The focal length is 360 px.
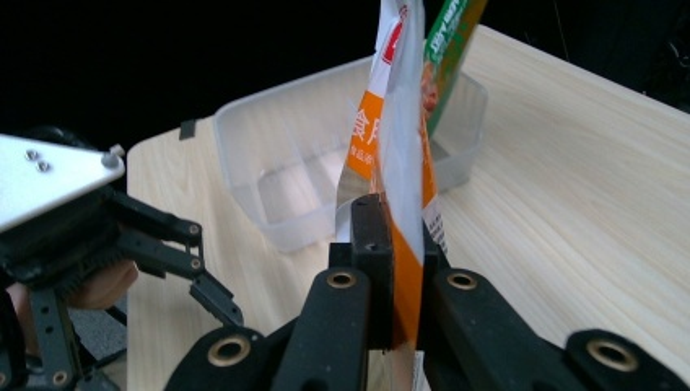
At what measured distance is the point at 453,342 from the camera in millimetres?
59

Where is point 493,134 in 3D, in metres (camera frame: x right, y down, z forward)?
(0.174, -0.071, 0.410)

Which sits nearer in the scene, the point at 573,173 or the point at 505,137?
the point at 573,173

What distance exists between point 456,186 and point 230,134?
0.236 meters

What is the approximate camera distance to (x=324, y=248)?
33.2 cm

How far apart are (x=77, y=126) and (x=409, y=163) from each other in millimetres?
1079

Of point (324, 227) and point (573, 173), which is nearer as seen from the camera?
point (324, 227)

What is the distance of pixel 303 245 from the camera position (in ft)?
1.086

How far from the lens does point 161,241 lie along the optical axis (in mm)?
211

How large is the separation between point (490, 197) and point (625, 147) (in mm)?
161

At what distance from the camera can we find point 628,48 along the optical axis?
112.2 cm

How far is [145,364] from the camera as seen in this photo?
0.916 feet

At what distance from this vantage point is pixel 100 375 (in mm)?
170

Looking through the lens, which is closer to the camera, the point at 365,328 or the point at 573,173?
the point at 365,328

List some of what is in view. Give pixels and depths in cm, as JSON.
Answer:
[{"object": "pouch", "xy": [399, 202], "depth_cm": 7.4}]

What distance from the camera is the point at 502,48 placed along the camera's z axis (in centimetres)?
54.8

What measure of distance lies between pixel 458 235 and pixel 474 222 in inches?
0.88

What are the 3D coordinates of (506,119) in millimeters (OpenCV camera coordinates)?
(196, -91, 426)
